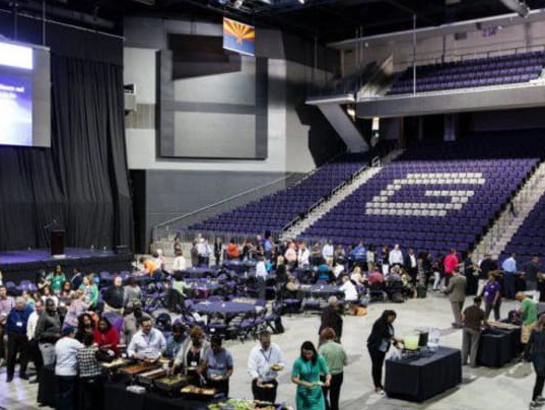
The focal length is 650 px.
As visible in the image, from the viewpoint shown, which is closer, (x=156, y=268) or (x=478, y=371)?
(x=478, y=371)

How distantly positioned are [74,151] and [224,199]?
7366 mm

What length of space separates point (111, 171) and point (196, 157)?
13.3ft

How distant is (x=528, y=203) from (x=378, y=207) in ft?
18.5

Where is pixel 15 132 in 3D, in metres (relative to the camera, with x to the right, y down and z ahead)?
(-9.01, -2.55, 22.55)

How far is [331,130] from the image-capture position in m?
34.9

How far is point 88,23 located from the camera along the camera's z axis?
27.5 m

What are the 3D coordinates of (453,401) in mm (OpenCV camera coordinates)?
(2558, 2785, 9262)

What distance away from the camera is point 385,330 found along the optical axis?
9.05 m

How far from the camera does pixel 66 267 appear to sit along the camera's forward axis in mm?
19433

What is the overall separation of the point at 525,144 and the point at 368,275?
48.0 ft

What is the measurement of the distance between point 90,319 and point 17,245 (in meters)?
16.4

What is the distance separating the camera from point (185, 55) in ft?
97.0

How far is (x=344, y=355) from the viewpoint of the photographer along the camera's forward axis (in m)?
8.00

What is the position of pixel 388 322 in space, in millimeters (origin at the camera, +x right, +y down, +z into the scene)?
(1595, 1620, 9011)

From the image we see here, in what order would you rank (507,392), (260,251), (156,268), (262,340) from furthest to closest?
(260,251) > (156,268) > (507,392) > (262,340)

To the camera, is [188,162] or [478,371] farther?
[188,162]

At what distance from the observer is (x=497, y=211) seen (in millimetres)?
23828

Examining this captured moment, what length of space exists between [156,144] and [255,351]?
22574 mm

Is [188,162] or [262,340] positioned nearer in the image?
[262,340]

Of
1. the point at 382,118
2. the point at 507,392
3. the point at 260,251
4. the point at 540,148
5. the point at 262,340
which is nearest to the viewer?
the point at 262,340

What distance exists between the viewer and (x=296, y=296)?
1653 cm

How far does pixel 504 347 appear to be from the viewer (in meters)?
11.2
